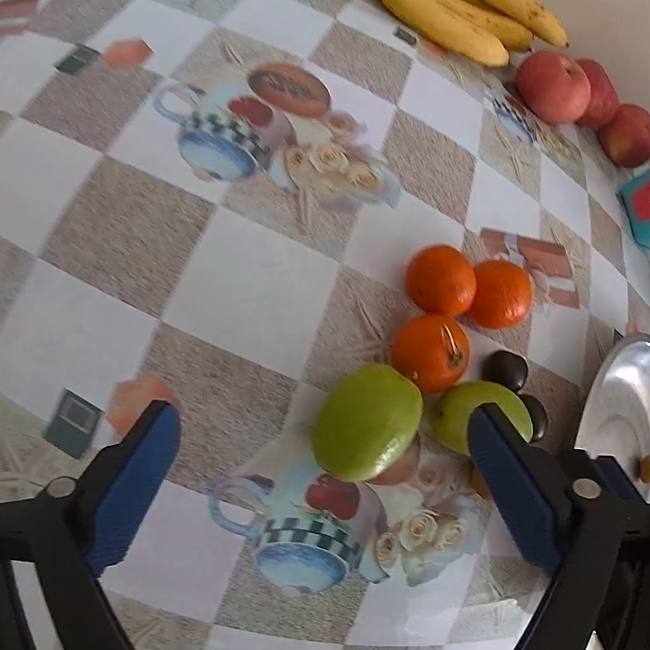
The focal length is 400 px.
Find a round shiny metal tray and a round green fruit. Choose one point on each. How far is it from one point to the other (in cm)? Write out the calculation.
Round shiny metal tray: pixel (634, 414), depth ≈ 25.3 cm
Round green fruit: pixel (366, 423), depth ≈ 14.1 cm
Offset in the image plane ≈ 25.6 cm
Depth offset = 25.3 - 14.1 = 11.2 cm
Straight-line distance = sqrt(offset in the image plane^2 + depth offset^2) = sqrt(25.6^2 + 11.2^2) = 27.9 cm
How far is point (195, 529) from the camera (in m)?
0.137
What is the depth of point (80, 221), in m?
0.155
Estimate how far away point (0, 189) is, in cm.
14.3
